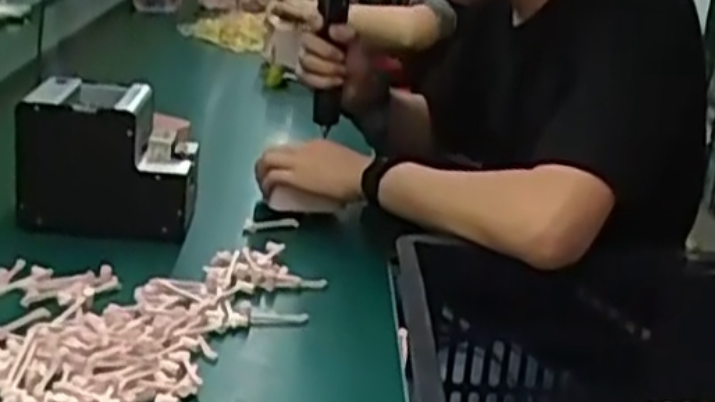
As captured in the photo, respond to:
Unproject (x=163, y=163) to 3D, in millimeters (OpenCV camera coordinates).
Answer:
(-213, -41, 1079)

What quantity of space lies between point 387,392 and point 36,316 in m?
0.317

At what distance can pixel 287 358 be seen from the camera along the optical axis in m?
0.864

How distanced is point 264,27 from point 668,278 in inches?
50.36

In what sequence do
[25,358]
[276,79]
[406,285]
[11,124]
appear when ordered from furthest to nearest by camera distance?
[276,79] → [11,124] → [406,285] → [25,358]

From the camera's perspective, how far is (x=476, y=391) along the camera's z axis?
101.3 cm

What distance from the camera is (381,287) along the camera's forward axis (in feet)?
3.326

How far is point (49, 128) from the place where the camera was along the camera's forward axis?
102.7 cm

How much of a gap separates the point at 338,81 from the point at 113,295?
41.1 centimetres

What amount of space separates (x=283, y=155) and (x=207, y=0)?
1.636 meters

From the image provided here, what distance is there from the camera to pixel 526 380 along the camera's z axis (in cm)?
121.9

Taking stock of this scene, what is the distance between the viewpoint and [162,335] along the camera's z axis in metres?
0.848

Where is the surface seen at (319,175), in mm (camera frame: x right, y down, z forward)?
(-44, -29, 1131)

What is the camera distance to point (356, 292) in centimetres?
101.3

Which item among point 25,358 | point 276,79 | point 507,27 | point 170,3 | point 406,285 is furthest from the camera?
point 170,3

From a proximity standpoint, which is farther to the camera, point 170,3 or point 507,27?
point 170,3

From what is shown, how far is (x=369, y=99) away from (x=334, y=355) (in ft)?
1.600

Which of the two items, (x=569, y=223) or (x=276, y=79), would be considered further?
(x=276, y=79)

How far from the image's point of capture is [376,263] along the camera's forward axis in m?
1.055

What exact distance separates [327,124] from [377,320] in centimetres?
36.6

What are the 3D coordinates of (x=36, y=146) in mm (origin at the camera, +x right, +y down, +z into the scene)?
(-337, -57, 1034)

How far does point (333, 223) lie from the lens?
1168mm

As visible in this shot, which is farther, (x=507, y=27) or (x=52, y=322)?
(x=507, y=27)
